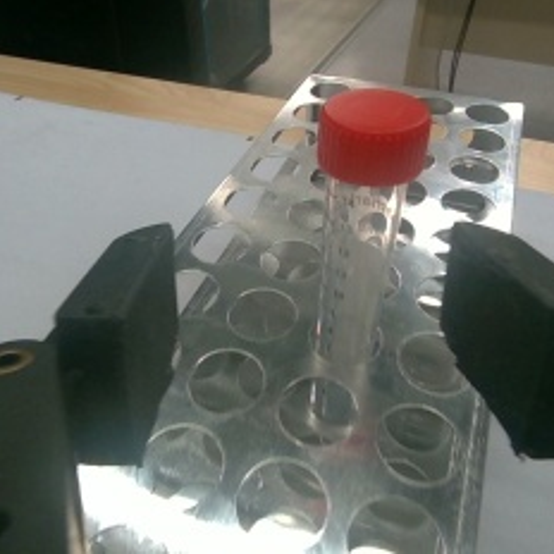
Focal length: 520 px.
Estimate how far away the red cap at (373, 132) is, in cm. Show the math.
Physical size ≈ 1.7 cm
Opposite edges: (369, 185), (378, 88)
Apparent size = sqrt((378 - 369)^2 + (185 - 88)^2) = 97 px
Distance = focal length * physical size / apparent size = 520 * 1.7 / 97 = 9.1 cm
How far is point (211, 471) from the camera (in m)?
0.112
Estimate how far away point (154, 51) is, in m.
1.387
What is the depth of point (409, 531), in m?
0.102
